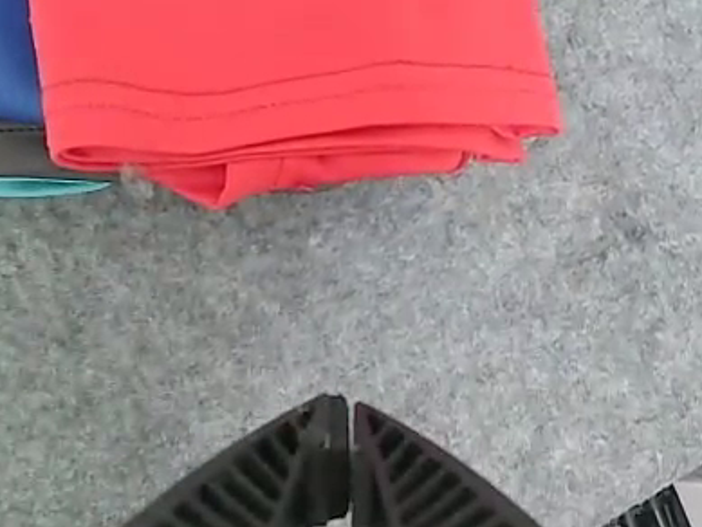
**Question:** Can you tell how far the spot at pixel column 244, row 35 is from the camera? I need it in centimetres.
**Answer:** 20.6 cm.

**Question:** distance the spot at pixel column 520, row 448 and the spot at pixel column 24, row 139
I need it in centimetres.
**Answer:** 20.4 cm.

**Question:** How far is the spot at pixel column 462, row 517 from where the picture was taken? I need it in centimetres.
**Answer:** 10.1 cm.

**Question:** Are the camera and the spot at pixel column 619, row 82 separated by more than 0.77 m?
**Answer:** No.

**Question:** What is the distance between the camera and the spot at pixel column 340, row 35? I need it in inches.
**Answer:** 8.2 in.

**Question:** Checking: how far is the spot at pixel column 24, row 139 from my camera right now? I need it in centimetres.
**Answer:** 22.6 cm.

